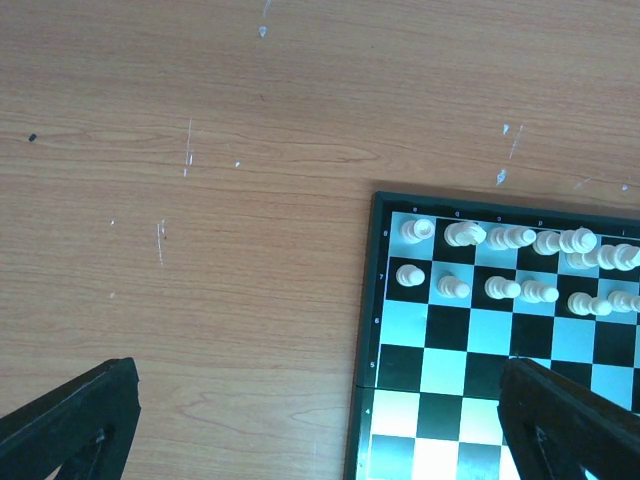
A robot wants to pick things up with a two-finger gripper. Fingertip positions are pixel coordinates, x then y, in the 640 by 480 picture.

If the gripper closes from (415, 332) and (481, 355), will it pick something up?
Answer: No

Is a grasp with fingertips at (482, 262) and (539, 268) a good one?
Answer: No

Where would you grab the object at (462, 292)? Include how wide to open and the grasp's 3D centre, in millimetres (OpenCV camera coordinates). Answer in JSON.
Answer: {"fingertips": [[429, 282], [471, 292]], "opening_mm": 31, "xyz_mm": [95, 32, 276]}

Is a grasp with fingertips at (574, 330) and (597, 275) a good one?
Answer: No

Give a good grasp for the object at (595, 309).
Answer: [[556, 300], [614, 305]]

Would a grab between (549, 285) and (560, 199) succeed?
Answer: Yes

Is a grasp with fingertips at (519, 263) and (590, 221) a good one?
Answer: No

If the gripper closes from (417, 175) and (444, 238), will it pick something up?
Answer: No

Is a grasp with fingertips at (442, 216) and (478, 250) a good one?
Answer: Yes

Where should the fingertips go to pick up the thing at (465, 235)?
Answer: [[441, 251], [474, 219]]

